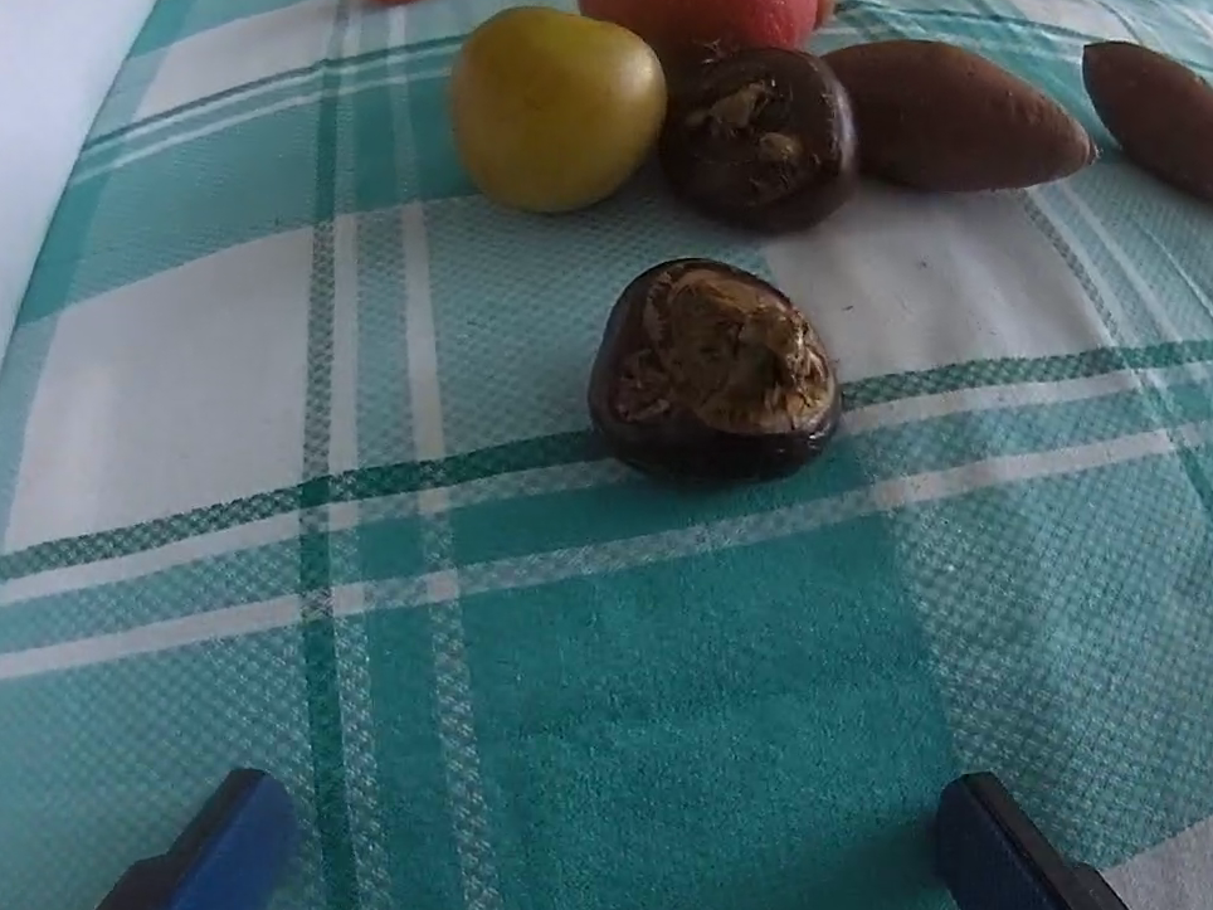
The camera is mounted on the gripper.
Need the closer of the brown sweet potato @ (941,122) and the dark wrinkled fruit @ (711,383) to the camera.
dark wrinkled fruit
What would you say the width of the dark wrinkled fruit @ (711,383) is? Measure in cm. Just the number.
4.2
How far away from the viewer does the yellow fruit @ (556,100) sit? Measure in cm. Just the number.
13.4
